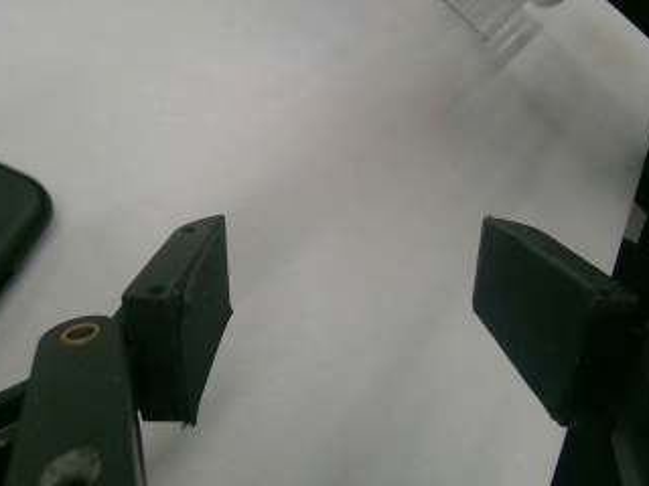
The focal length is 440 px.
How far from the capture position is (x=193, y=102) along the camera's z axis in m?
0.191

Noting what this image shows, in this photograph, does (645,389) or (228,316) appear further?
(228,316)

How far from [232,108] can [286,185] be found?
0.044 m

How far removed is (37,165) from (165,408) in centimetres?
12.3

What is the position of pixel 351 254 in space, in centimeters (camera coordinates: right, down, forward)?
(1.2, 0.5, 19.2)

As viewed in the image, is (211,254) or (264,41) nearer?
(211,254)

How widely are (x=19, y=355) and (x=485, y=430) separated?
173 mm

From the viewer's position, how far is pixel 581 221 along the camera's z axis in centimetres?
27.6

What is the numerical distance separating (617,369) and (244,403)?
0.364 feet

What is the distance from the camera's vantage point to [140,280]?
0.074 meters

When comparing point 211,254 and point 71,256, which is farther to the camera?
point 71,256

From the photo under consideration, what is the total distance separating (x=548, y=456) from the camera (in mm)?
191

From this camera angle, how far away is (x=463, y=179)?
9.66 inches

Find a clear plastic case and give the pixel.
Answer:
(485, 11)

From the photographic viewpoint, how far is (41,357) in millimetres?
62

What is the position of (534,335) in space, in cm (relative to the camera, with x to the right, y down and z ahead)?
(4.0, 1.7, 8.4)

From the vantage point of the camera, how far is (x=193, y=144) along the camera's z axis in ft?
0.598

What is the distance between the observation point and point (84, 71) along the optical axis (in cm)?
17.5
